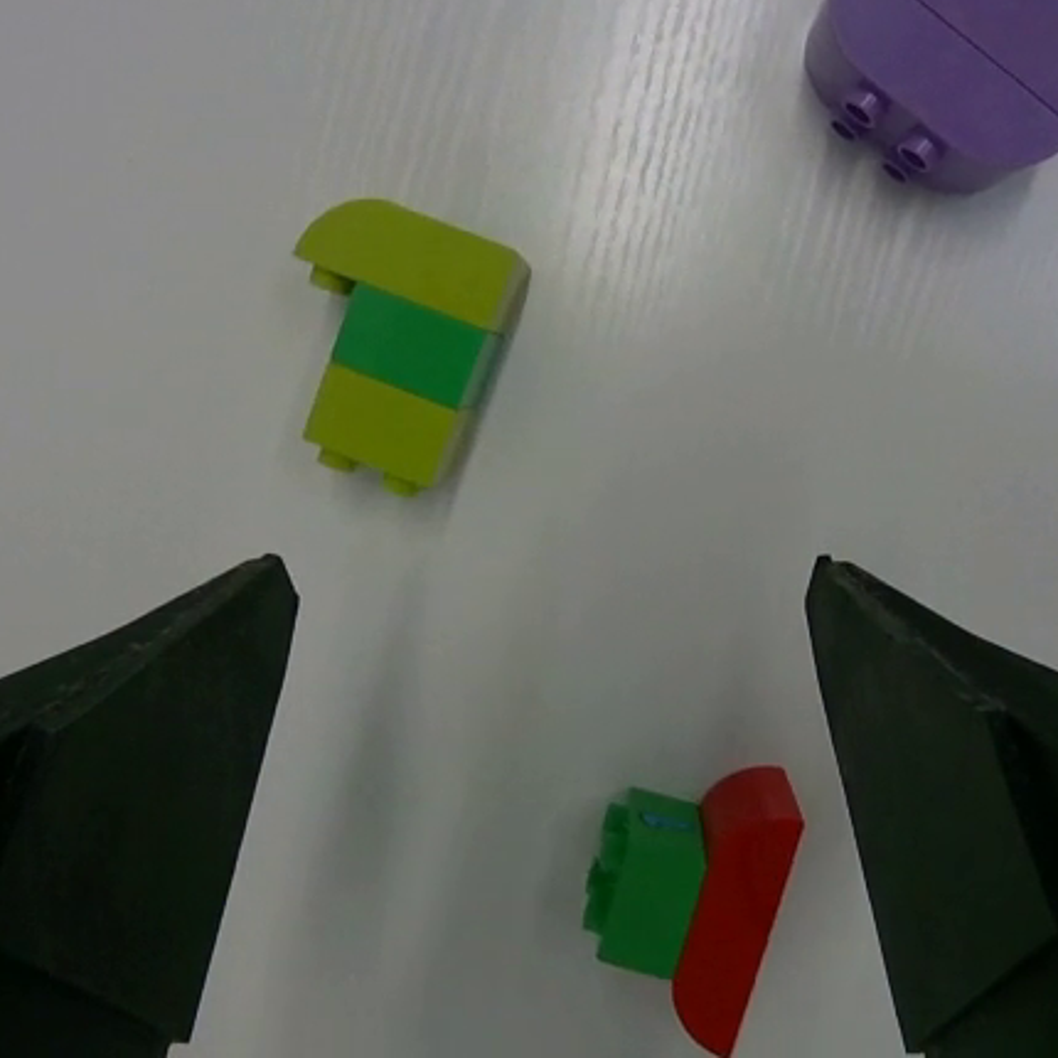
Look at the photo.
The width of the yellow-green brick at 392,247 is 2 centimeters.
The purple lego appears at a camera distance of 20 centimeters.
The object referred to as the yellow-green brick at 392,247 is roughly 5 centimeters long.
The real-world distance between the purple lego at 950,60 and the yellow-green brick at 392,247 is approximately 13 centimeters.
